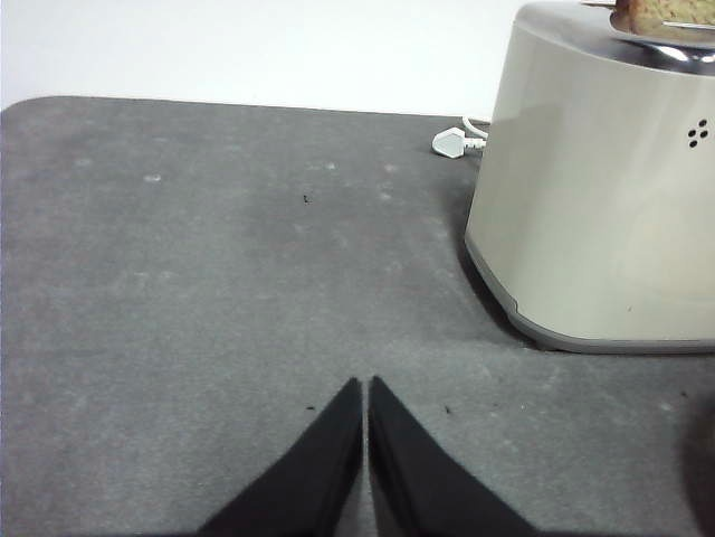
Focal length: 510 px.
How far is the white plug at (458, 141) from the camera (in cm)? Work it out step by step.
True size ≈ 3.4 cm
Edge pixels: (452, 127), (463, 154)
Size in pixels = √((463 - 452)² + (154 - 127)²) = 29 px
Distance from the camera = focal length · true size / size in pixels = 510 · 3.4 / 29 = 59.8 cm
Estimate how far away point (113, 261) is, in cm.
36.5
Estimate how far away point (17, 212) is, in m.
0.409
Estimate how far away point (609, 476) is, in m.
0.252
